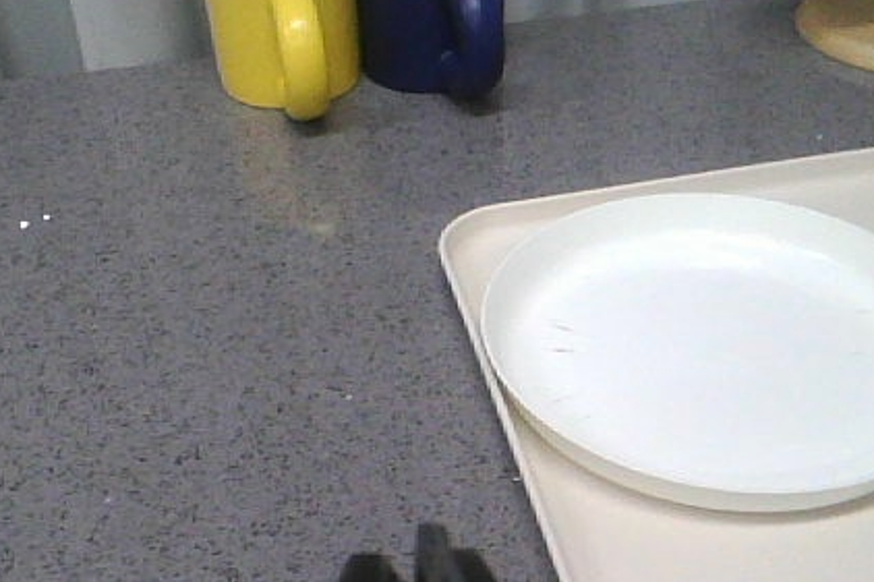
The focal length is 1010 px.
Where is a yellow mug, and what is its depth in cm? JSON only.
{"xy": [280, 1], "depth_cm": 53.6}
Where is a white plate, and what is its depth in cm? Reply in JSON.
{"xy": [732, 353], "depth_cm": 40.5}
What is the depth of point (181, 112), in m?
0.599
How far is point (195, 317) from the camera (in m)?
0.445
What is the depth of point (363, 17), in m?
0.592
